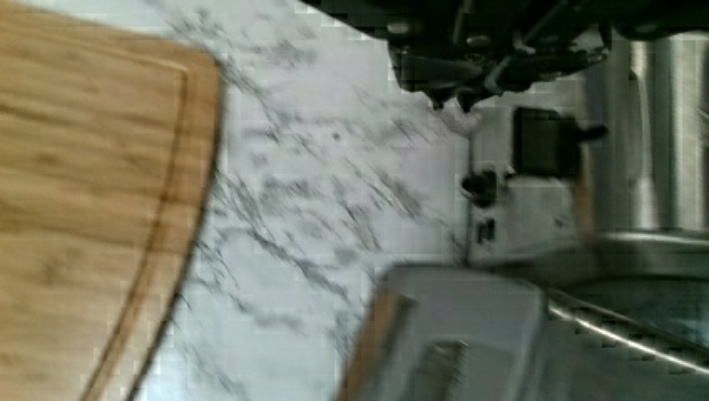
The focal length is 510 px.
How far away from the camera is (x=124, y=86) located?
0.377m

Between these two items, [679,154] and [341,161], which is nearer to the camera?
[679,154]

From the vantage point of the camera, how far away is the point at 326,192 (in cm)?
40.4

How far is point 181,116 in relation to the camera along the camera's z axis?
0.380m

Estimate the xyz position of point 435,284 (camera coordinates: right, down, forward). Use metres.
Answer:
(0.024, 0.030, 0.173)

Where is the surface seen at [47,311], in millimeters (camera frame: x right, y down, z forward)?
(-202, 75, 332)

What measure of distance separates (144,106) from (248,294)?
0.514ft

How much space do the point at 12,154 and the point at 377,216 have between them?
0.260 metres

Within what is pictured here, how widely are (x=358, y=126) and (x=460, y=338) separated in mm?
271

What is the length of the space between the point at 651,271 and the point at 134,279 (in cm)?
30.7

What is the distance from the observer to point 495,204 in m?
0.352

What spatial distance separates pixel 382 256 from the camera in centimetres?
40.0

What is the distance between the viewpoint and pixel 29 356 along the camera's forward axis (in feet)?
1.062

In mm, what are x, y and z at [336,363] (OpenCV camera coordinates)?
(-19, 122, 375)

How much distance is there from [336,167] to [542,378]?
0.842ft

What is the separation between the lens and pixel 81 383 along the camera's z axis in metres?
0.326

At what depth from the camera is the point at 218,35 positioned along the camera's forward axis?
42.1cm

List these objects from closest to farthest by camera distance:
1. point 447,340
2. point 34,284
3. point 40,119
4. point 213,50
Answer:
1. point 447,340
2. point 34,284
3. point 40,119
4. point 213,50

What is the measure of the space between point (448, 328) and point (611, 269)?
0.127 meters

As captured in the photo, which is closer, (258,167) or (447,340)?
(447,340)

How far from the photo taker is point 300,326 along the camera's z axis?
1.235ft

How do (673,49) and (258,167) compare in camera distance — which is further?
(258,167)

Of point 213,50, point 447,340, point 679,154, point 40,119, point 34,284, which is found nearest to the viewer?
point 447,340
